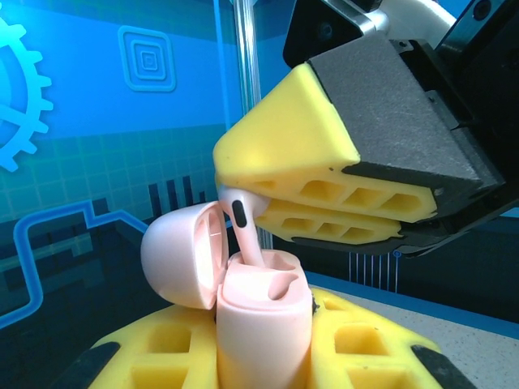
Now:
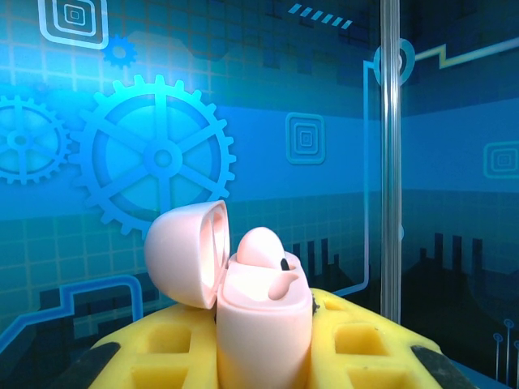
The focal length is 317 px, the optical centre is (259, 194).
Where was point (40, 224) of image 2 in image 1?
out of view
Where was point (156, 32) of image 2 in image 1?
out of view
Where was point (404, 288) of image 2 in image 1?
hidden
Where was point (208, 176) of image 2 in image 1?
[9, 104]
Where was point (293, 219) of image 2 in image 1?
[144, 156]
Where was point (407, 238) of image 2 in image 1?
hidden
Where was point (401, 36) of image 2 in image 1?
out of view
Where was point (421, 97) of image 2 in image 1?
[273, 18]
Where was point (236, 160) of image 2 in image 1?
[51, 84]
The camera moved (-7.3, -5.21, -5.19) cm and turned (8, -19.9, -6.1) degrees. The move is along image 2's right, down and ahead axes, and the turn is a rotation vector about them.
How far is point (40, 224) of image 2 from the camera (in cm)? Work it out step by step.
In image 1: out of view, so can't triangulate
Estimated depth: about 47.1 cm
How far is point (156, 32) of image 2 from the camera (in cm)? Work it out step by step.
In image 1: out of view, so can't triangulate
Estimated depth: about 54.8 cm
